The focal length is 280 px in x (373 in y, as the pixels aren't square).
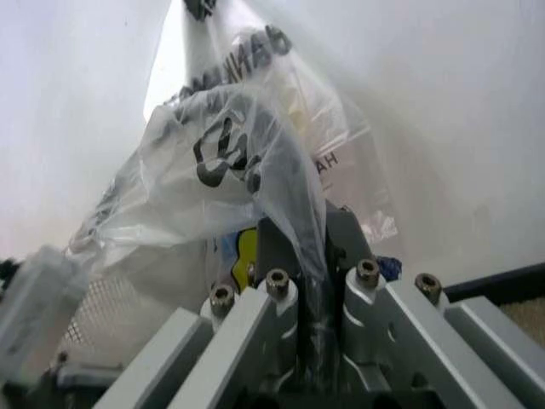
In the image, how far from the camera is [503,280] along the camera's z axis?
0.462m

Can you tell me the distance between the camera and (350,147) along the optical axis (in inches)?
14.47

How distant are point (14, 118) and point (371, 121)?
0.638 meters

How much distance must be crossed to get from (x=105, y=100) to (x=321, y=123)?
370 millimetres

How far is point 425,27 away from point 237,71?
0.255 m

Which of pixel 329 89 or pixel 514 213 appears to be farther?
pixel 514 213

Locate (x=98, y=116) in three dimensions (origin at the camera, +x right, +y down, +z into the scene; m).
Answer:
(-0.303, -0.120, 0.481)

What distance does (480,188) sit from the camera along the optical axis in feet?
1.382

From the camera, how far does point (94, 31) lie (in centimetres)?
43.2

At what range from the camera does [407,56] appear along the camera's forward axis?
1.238 feet

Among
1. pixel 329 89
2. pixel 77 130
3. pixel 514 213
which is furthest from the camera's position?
pixel 77 130

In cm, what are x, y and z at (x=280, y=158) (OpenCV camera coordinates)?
(0.4, -1.3, 9.9)

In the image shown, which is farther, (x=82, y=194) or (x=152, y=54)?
(x=82, y=194)

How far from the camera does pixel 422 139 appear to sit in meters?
0.410

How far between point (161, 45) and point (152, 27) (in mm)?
29

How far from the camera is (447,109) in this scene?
0.392 m

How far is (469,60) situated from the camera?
36.8 cm
